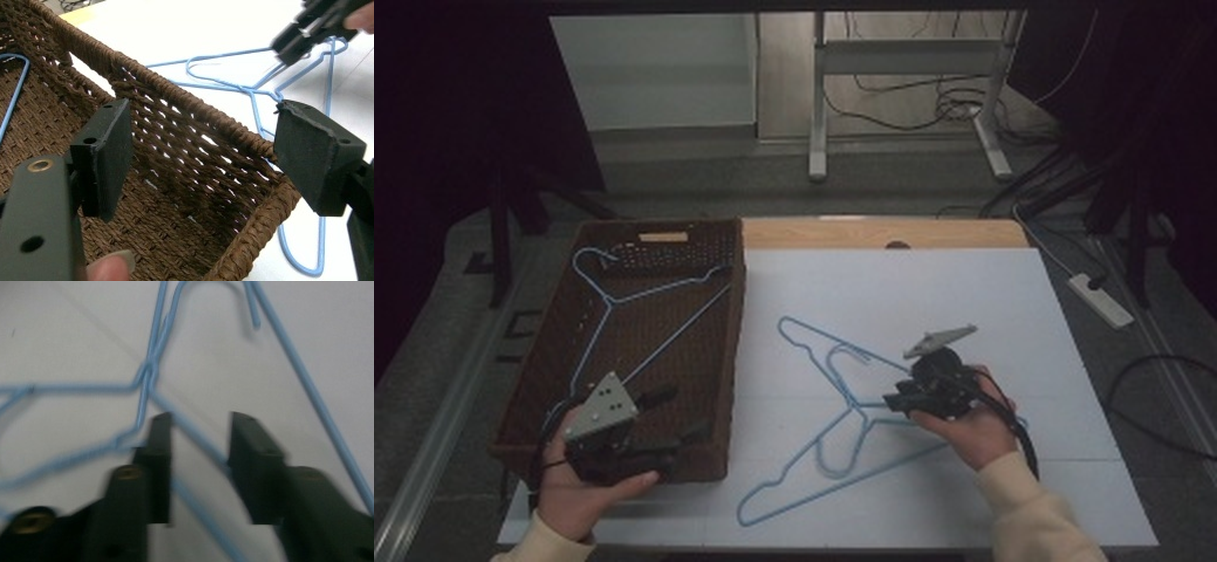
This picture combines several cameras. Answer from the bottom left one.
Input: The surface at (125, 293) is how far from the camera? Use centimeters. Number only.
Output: 17.8
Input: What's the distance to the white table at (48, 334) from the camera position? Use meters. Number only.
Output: 0.173
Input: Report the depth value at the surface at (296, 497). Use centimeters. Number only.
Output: 6.1
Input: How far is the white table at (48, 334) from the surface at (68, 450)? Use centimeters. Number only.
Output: 8.6
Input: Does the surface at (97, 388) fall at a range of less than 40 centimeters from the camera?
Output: yes
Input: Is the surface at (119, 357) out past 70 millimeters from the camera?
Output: yes
